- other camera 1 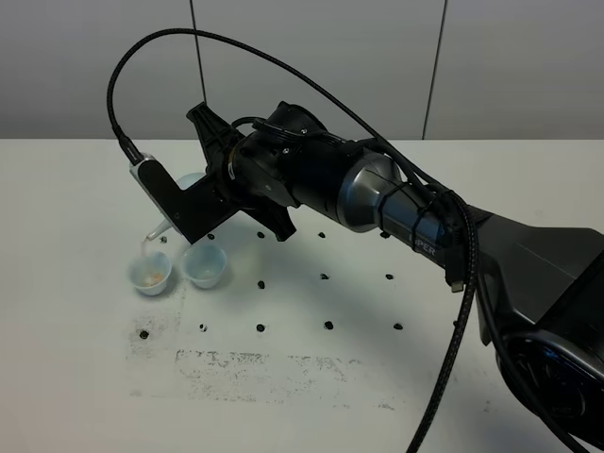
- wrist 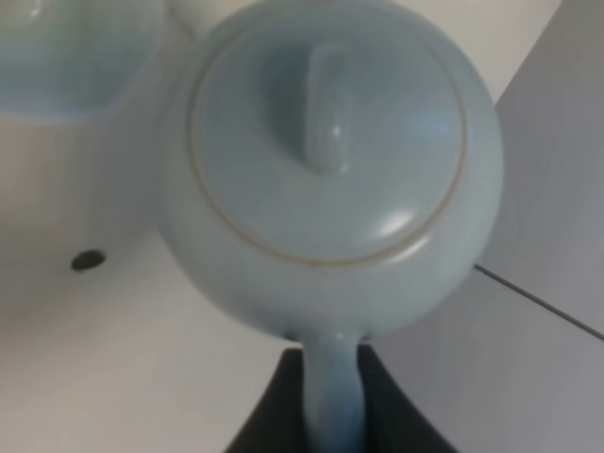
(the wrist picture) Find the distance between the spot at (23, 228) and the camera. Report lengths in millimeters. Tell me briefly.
Roughly 203 mm.
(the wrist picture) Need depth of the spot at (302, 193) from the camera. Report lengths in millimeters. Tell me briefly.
Maybe 102 mm.
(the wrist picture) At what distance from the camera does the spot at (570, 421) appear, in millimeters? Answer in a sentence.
The depth is 100 mm.
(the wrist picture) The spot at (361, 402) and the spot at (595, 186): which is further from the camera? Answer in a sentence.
The spot at (595, 186) is farther.
